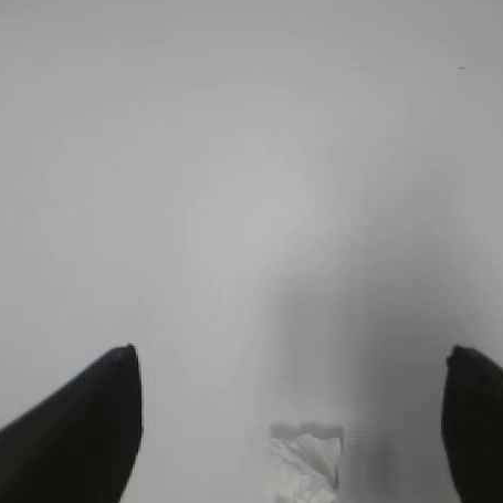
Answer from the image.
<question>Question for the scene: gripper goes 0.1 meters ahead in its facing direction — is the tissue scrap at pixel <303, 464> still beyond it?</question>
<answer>Yes</answer>
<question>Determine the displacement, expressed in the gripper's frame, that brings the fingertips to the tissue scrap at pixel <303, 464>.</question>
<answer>Right: 0.009 meters, then down: 0.169 meters, then forward: 0.164 meters</answer>
